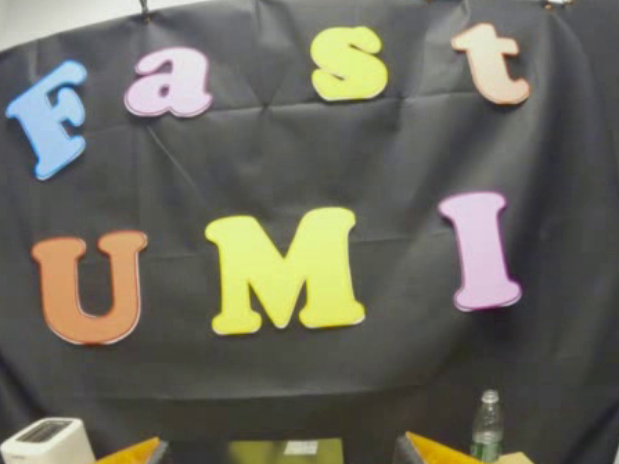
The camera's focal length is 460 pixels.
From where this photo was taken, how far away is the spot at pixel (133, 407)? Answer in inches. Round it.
37 in
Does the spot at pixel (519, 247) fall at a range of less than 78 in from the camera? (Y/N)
Y
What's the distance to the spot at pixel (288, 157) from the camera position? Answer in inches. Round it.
42 in
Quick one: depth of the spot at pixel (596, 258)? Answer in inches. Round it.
38 in
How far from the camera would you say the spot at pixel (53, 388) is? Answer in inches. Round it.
36 in
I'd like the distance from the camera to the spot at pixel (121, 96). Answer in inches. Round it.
41 in
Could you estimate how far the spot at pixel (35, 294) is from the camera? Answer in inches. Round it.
38 in
